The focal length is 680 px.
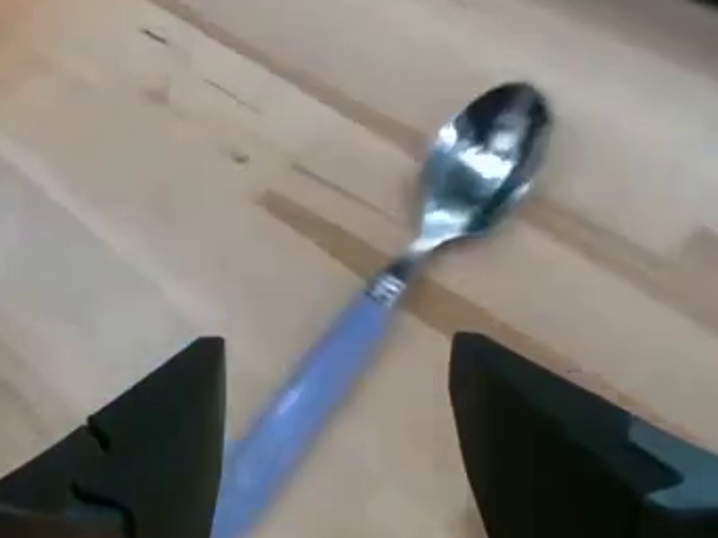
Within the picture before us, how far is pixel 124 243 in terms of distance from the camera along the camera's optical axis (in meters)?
0.236

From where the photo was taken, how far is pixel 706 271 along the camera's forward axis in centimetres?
20.4

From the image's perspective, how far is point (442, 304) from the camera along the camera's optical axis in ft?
0.697

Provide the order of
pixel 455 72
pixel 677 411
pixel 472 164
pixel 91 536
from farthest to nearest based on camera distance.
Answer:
pixel 455 72 → pixel 472 164 → pixel 677 411 → pixel 91 536

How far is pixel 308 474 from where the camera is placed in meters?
0.202

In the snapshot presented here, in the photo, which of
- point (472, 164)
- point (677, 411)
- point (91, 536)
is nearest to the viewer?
point (91, 536)

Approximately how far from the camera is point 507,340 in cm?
20.6

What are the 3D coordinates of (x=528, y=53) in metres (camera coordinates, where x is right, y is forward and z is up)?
(0.056, 0.235, 0.073)

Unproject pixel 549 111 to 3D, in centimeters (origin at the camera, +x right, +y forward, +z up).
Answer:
(6.1, 22.6, 5.1)

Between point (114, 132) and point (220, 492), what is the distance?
0.141 meters

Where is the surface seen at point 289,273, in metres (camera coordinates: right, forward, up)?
(-0.023, 0.223, -0.001)

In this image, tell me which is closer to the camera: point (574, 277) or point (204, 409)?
point (204, 409)

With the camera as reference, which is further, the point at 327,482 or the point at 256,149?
the point at 256,149

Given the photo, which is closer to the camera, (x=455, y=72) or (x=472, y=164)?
(x=472, y=164)

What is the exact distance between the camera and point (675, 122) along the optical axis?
0.721ft

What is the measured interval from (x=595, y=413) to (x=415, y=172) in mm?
155

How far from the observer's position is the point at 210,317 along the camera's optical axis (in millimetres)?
222

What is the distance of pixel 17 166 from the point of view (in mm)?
255

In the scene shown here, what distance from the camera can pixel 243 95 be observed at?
249 millimetres

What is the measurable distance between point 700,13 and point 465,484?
0.547 feet

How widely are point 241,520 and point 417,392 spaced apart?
0.064 meters

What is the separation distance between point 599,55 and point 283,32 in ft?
0.366
